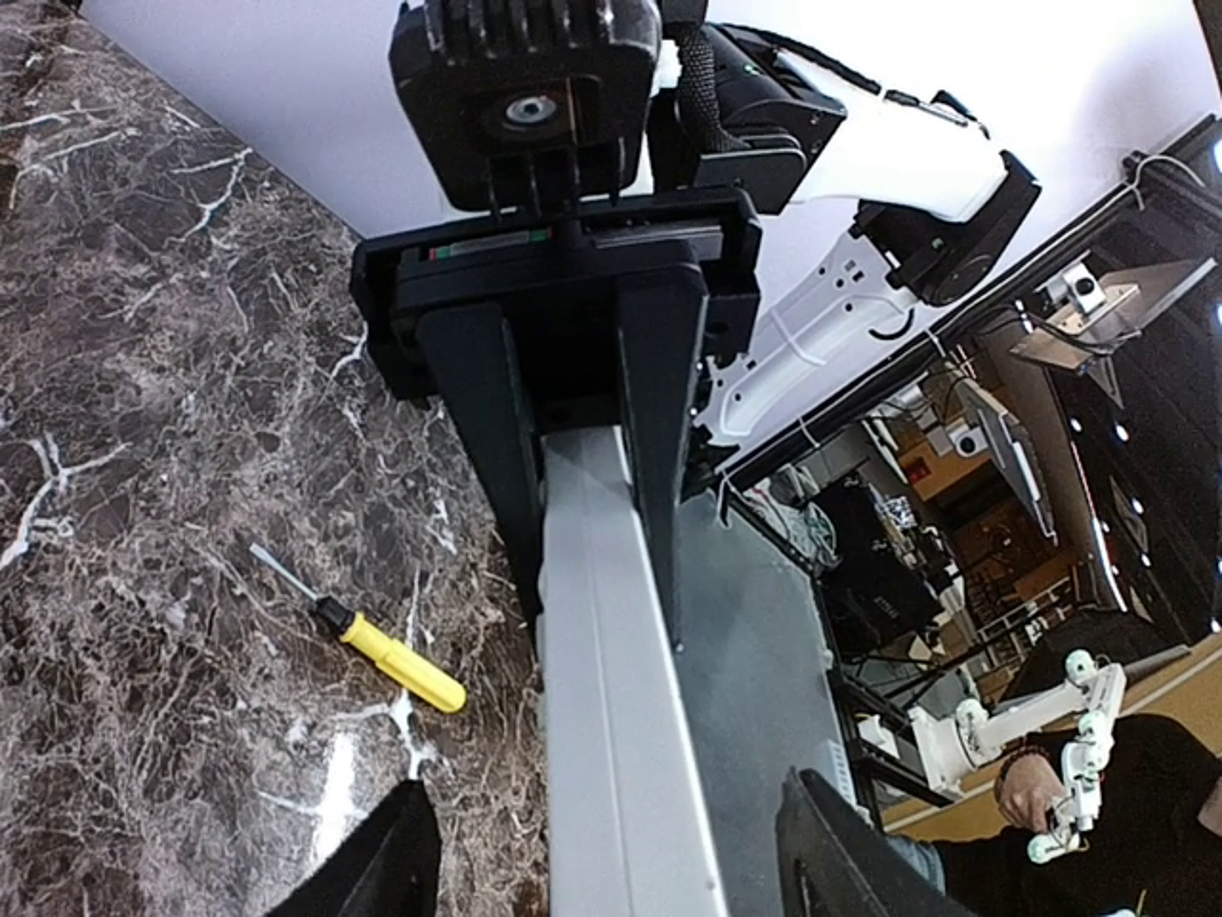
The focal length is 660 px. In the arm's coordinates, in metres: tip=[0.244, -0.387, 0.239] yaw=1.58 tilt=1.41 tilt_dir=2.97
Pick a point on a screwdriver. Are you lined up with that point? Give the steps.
Screwdriver: at (392, 654)
Spot straight below the gripper: (610, 808)
Offset right in the picture ≈ 0.054 m (as if seen from straight overhead; perspective puts the point's pixel left of the landing spot)
Offset up in the picture ≈ 0.160 m
Picture right, in the arm's axes = (cos(yaw), sin(yaw)) = (cos(1.58), sin(1.58)) = (-0.009, 1.000)
Picture up, in the arm's axes = (-sin(yaw), cos(yaw)) = (-1.000, -0.009)
Move = offset right × picture right + offset up × picture up = 0.054 × (-0.009, 1.000) + 0.160 × (-1.000, -0.009) = (-0.160, 0.053) m
Goal = tip + move = (0.244, -0.387) + (-0.160, 0.053) = (0.084, -0.334) m
Length of the move = √((-0.160)² + 0.053²) = 0.169 m
Lined up (within 0.02 m)? 0.169 ≥ 0.02, so no
